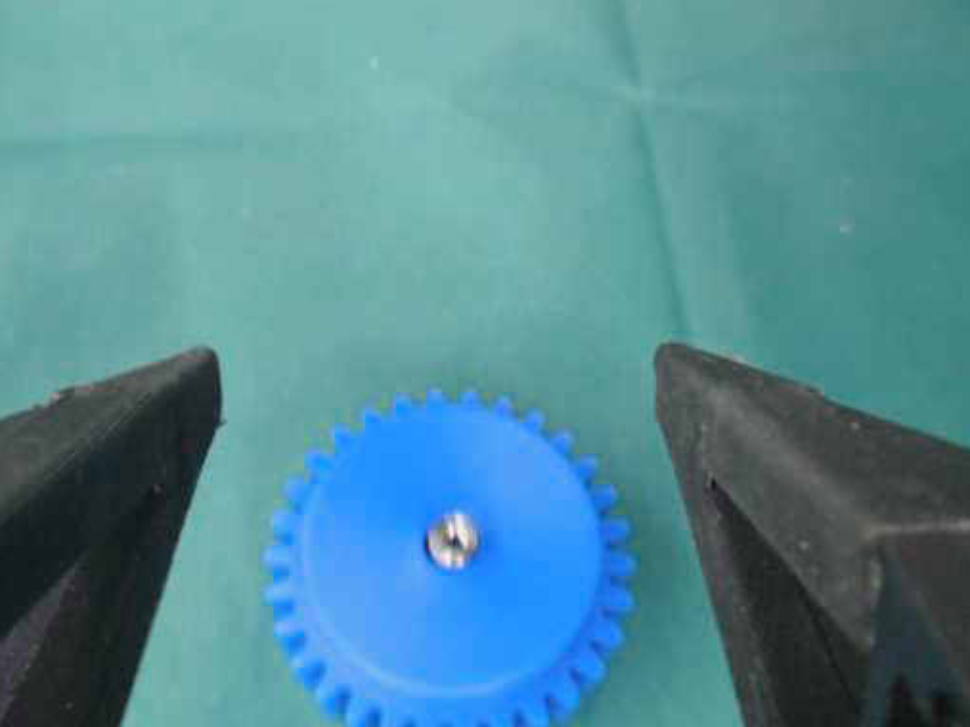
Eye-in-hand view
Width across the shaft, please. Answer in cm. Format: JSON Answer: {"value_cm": 1.3}
